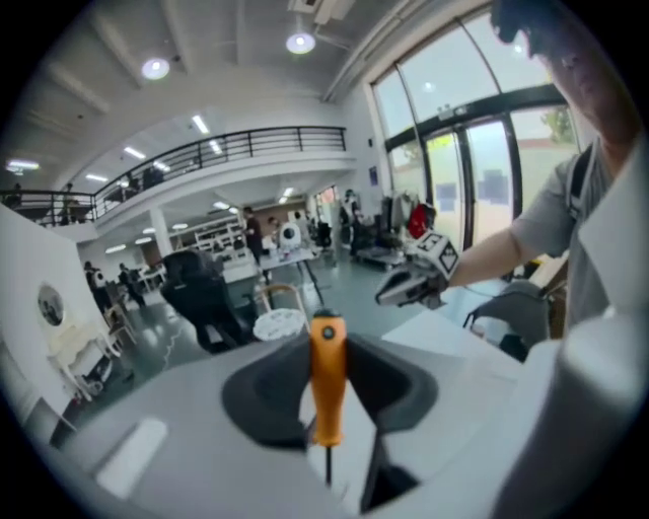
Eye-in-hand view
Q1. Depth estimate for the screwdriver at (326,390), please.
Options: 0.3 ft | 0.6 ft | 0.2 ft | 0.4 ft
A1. 0.3 ft

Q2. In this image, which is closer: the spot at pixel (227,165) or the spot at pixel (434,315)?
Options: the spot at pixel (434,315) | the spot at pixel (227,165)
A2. the spot at pixel (434,315)

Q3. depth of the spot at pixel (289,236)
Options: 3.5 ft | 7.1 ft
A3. 7.1 ft

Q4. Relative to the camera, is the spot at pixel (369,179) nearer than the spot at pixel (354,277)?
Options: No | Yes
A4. No

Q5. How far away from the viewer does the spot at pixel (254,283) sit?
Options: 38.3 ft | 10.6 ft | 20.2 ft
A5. 10.6 ft

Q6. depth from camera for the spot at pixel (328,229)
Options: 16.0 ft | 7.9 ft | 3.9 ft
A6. 16.0 ft

